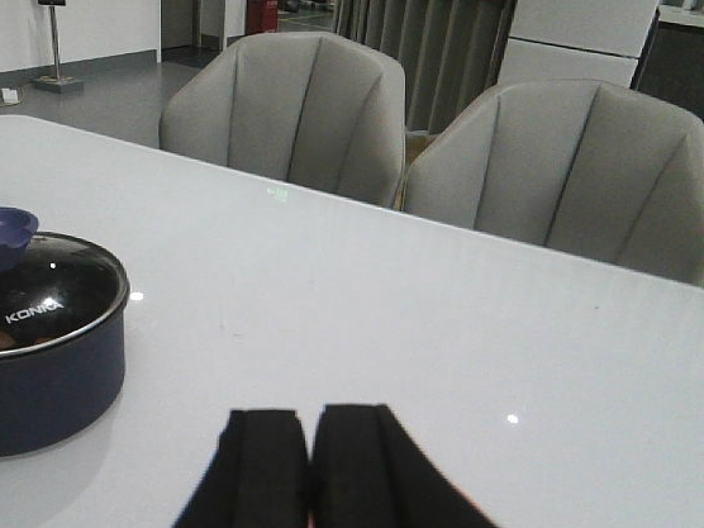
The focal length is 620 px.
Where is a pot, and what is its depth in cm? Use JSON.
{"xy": [10, 323], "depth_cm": 38.9}
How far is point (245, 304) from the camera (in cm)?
61.7
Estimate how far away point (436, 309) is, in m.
0.642
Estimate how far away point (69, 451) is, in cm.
42.7
